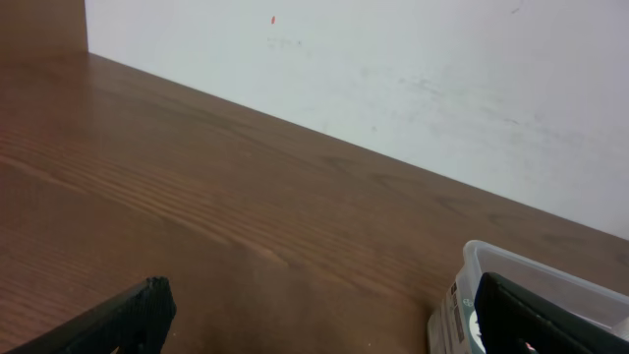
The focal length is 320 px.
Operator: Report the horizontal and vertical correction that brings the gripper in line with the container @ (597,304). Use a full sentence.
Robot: In the wrist camera view, aligning the jaws with the container takes a move of 25 centimeters to the right and 15 centimeters down.
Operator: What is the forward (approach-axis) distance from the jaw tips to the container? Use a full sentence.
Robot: The container lies ahead of the gripper tips, along the gripper axis, by 13 centimeters.
